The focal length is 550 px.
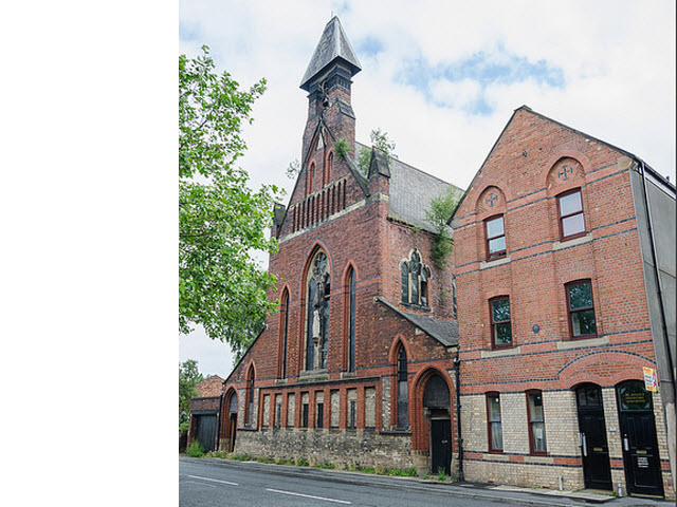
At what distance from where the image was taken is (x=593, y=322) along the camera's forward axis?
1325 cm

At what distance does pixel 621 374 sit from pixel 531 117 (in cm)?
747

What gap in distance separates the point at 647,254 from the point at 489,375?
5.19 m

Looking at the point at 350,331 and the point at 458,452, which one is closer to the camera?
the point at 458,452

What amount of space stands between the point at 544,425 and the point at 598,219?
5.30m

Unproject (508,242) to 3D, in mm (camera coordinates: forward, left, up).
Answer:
(15516, -4809, 315)

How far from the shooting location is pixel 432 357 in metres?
17.5

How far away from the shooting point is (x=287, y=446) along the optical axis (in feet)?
76.2

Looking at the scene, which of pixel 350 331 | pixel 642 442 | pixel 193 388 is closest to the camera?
pixel 642 442

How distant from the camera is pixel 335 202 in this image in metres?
24.3

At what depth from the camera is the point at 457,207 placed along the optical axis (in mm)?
17297

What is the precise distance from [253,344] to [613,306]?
17910 millimetres

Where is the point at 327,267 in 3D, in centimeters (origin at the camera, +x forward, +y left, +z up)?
(2420, 49, -63)

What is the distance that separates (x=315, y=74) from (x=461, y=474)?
2029cm

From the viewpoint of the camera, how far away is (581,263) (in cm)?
1371

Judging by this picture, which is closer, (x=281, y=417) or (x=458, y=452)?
(x=458, y=452)

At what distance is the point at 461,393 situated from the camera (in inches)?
625

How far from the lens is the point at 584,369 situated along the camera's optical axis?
13.0m

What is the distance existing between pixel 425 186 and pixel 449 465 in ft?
49.4

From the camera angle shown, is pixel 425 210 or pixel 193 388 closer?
pixel 425 210

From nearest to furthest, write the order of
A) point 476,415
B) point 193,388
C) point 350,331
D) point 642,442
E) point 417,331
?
point 642,442 → point 476,415 → point 417,331 → point 350,331 → point 193,388

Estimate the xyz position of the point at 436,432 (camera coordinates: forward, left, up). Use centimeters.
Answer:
(1766, -315, -578)

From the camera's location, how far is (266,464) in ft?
75.5
